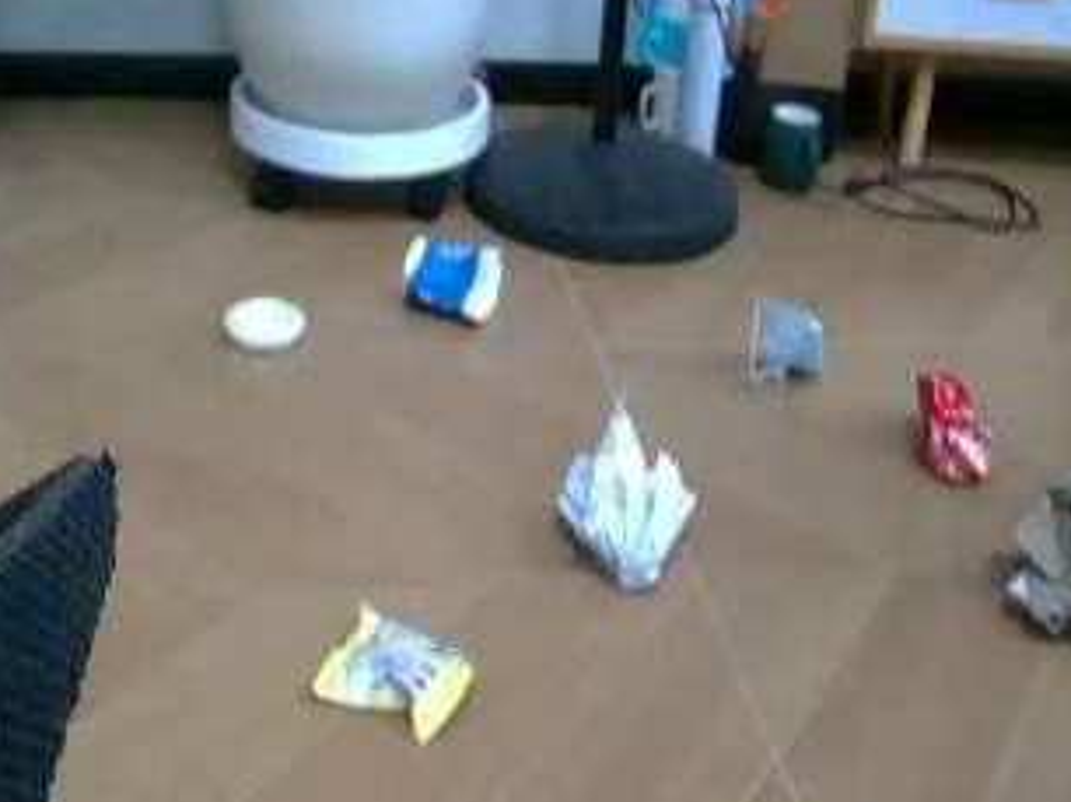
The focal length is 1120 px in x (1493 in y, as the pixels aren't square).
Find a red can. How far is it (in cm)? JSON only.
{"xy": [957, 425], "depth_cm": 119.1}
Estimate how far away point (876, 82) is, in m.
2.108
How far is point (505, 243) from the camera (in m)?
1.601
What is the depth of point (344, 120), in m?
1.563
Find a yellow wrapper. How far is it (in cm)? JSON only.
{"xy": [390, 670], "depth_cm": 90.2}
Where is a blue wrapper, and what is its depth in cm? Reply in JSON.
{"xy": [449, 281], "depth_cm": 140.4}
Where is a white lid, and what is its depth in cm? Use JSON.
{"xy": [267, 323], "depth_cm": 133.4}
